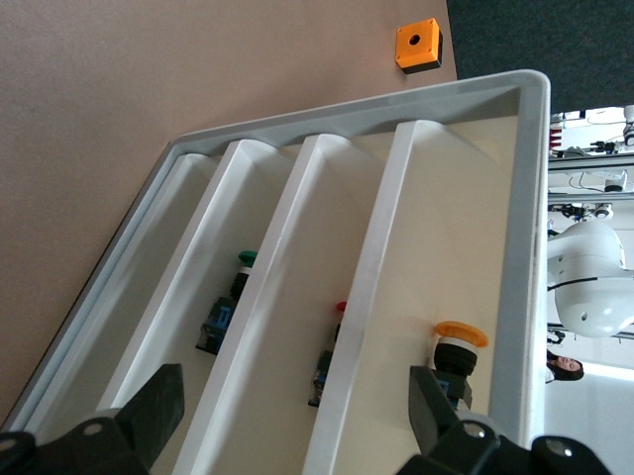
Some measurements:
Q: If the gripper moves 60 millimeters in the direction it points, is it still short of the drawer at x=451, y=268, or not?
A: yes
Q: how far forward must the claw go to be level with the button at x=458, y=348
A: 10.5 centimeters
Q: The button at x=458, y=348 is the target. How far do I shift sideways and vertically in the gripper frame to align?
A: right by 10.8 centimeters / down by 2.3 centimeters
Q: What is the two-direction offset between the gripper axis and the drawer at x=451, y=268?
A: right by 10.1 centimeters / up by 3.5 centimeters
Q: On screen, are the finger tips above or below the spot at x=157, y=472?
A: above
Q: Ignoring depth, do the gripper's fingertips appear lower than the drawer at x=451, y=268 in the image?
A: yes
